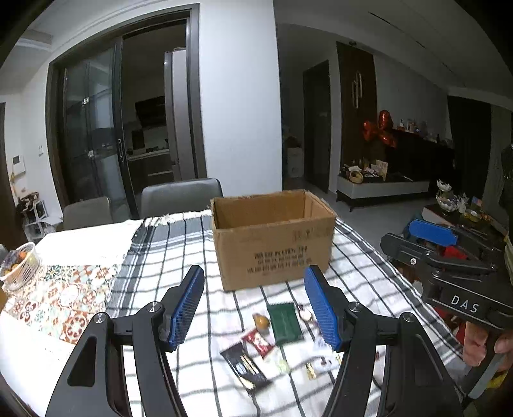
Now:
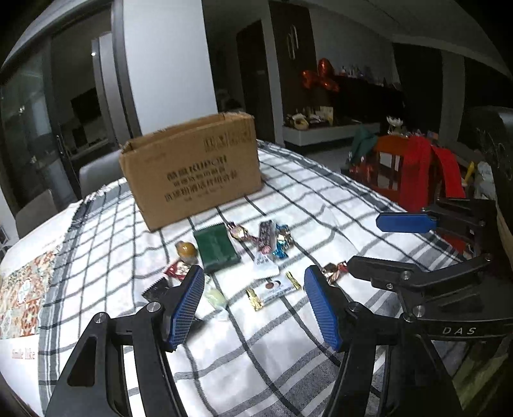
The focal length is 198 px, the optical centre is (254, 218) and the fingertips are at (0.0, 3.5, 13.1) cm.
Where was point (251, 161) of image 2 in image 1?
[325, 252]
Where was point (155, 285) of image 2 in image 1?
[232, 347]
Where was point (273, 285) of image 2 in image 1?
[326, 364]
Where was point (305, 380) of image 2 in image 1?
out of view
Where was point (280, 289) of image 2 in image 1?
[330, 366]
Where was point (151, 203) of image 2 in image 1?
[233, 272]
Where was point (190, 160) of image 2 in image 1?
[277, 247]
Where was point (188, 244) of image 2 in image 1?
[263, 318]
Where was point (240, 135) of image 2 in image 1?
[323, 231]
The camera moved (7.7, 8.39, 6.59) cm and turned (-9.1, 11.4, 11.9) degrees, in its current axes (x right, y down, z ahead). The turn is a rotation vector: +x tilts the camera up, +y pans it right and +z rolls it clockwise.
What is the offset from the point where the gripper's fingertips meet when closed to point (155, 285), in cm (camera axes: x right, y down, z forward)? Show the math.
Same point in image 1: (232, 347)
Lens distortion: too large to triangulate
Depth by eye ~ 22.0 cm
Right of the camera ~ -12.7 cm
Down from the camera ~ 8.7 cm
Offset = (right, down, depth) - fingertips = (-12.7, 8.7, 22.0) - (0.0, 3.5, 13.1) = (-12.7, 5.2, 8.9) cm
If I closed now, would that point be between the fingertips? no
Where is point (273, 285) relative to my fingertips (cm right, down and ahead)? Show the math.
Same point in image 1: (326, 364)
Lens distortion: too large to triangulate
Depth by eye ~ 20.7 cm
Right of the camera ~ 2.2 cm
Down from the camera ~ 7.4 cm
Offset = (right, down, depth) - fingertips = (2.2, 7.4, 20.7) - (0.0, 3.5, 13.1) = (2.2, 3.9, 7.6) cm
If I closed now, would that point be between the fingertips? no
